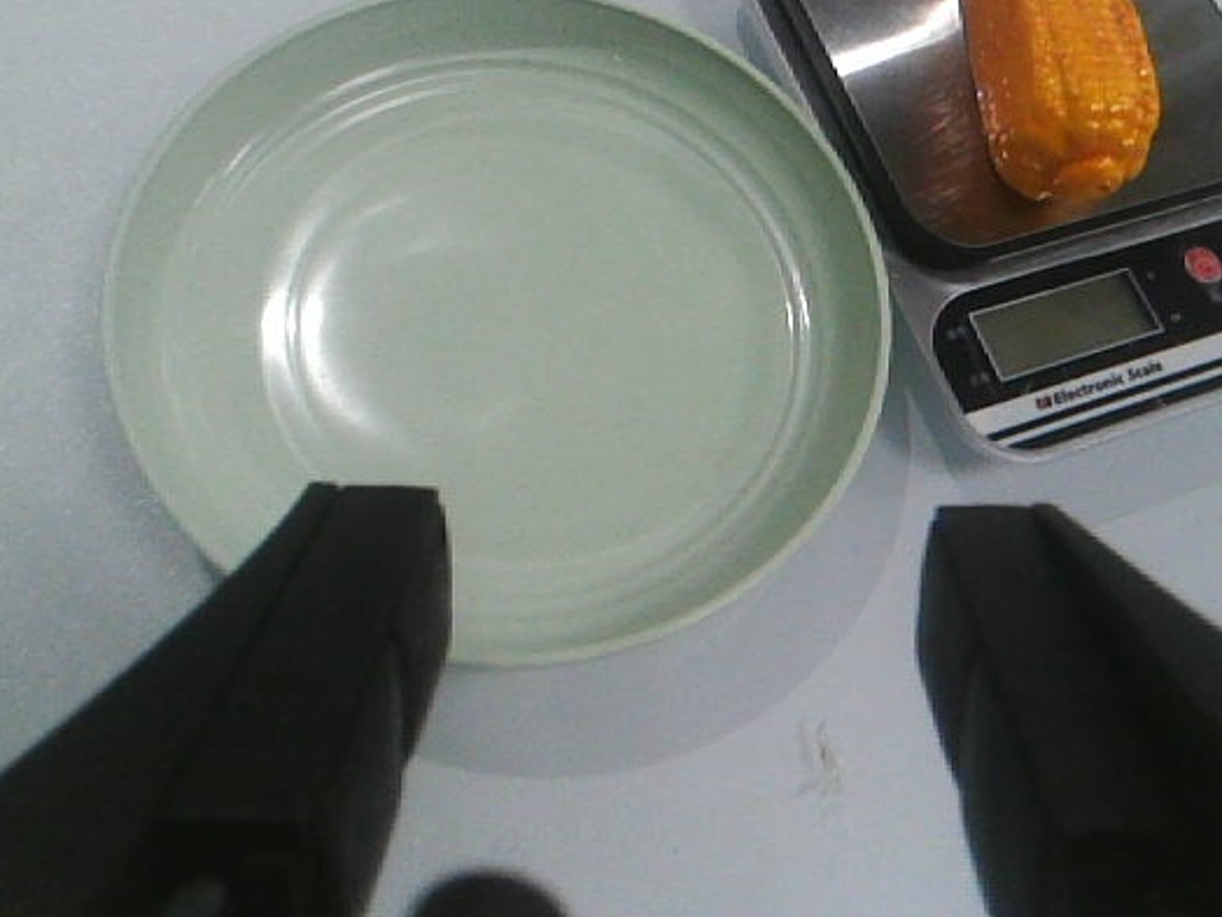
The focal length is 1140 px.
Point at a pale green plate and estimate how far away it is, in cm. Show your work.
Location: (502, 313)
Edges: (147, 175), (854, 461)
Size in the image = √((854 − 147)² + (461 − 175)²) = 763 px
Actual size ≈ 19.5 cm
Distance from the camera = focal length × actual size ÷ size in the image = 1140 × 19.5 ÷ 763 = 29.1 cm
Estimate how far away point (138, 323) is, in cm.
28.3
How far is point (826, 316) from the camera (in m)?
0.32
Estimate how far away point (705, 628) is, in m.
0.29
